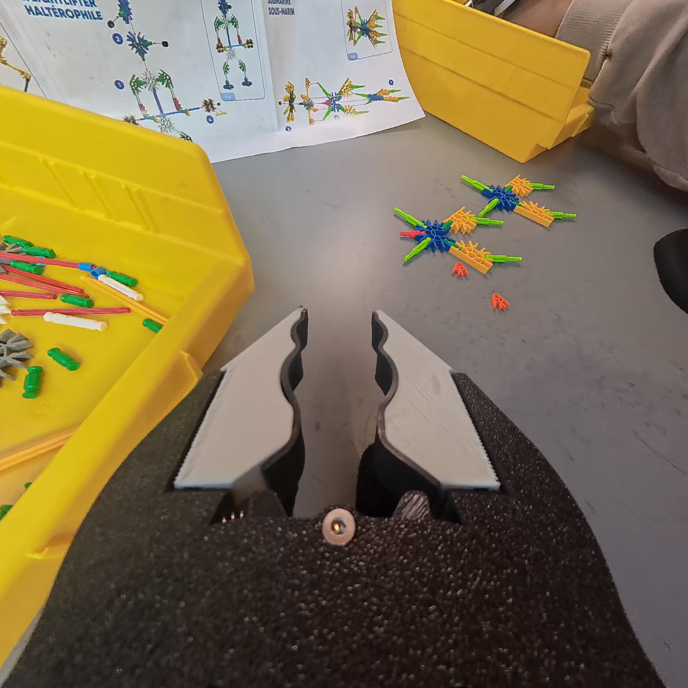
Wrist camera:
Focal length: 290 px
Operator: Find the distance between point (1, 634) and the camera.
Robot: 0.090 metres
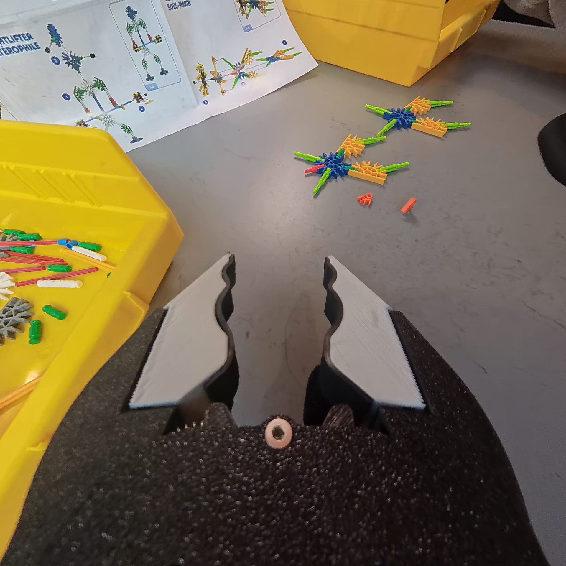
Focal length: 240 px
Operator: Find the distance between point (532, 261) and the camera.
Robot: 0.191 metres
